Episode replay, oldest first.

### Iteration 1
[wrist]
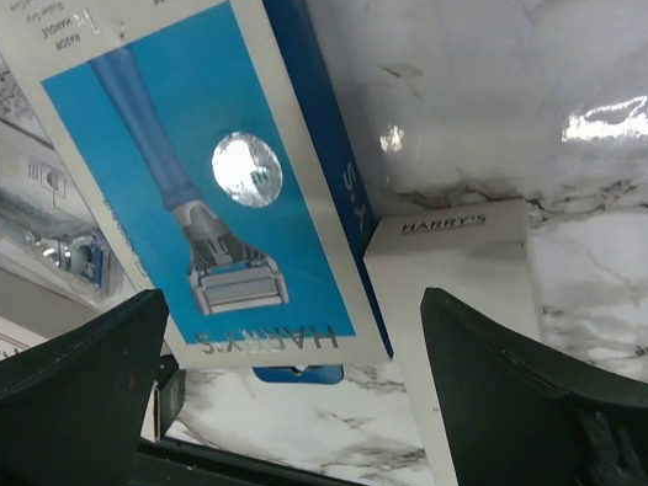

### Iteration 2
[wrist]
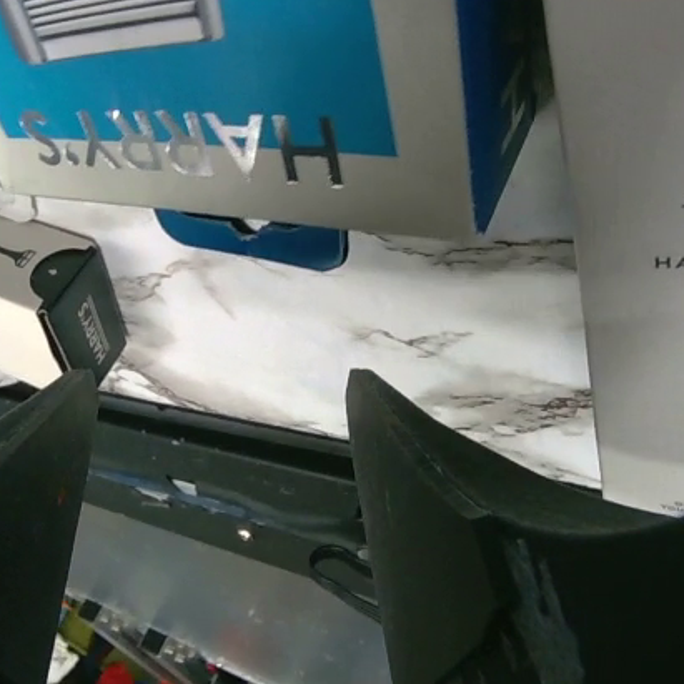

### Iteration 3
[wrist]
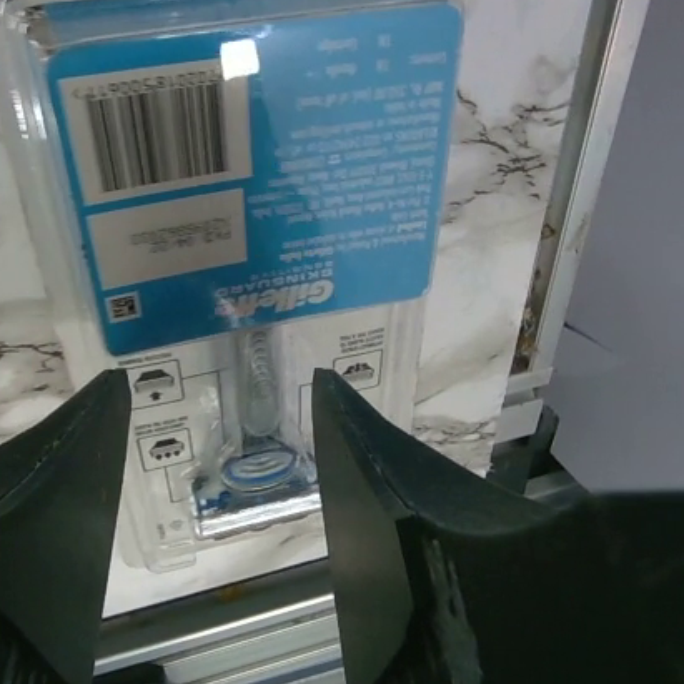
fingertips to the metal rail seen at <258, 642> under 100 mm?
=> No.
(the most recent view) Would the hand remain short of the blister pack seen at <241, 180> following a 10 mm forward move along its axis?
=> Yes.
